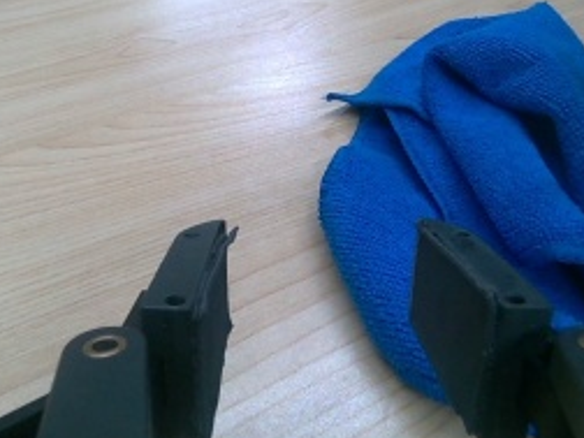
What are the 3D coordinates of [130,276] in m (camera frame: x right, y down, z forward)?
(-0.058, 0.021, 0.177)

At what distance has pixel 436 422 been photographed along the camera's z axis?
154 mm

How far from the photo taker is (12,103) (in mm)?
230

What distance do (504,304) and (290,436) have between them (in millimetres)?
97

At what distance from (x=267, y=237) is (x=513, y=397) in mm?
127

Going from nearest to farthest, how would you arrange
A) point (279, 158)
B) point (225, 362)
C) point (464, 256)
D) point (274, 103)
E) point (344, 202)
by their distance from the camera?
1. point (464, 256)
2. point (225, 362)
3. point (344, 202)
4. point (279, 158)
5. point (274, 103)

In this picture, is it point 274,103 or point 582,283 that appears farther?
point 274,103

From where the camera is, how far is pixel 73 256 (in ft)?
0.590

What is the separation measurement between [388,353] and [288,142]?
0.109m

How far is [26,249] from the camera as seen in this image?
0.590ft

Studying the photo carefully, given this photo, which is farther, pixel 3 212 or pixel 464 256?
pixel 3 212

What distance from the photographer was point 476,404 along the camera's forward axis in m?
0.077

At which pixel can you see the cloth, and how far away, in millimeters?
[483,172], 178 millimeters

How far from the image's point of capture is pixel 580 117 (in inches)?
7.02

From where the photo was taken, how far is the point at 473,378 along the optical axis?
3.04 inches

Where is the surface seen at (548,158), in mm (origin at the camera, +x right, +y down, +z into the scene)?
(93, -22, 187)

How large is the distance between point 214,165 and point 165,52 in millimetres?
90

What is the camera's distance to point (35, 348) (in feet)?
0.512
